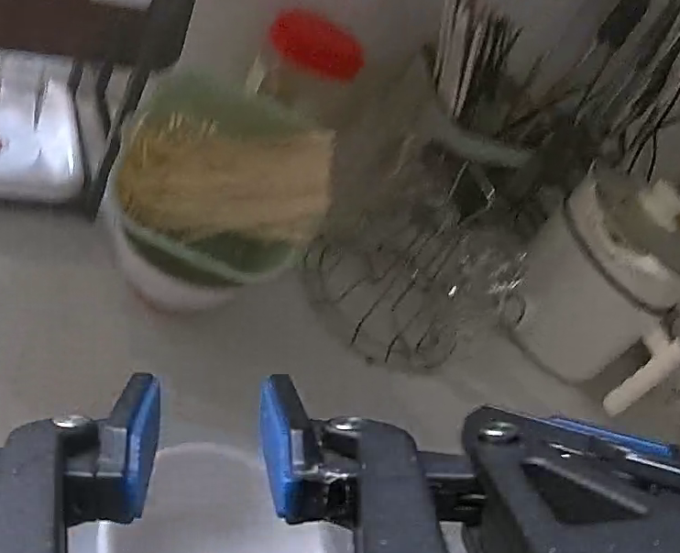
deeper object, the white cooker located at column 619, row 289 vs the white bowl located at column 216, row 541: white cooker
the green bowl located at column 216, row 197 observed depth (cm): 45.6
Euclidean the green bowl located at column 216, row 197–the white bowl located at column 216, row 541 (cm): 22.5
more remote of the spot at pixel column 59, row 265 and the red-lidded jar located at column 312, row 55: red-lidded jar located at column 312, row 55
the spot at pixel column 316, row 469/the spot at pixel column 231, row 51 farther from lens: spot at pixel column 231, row 51
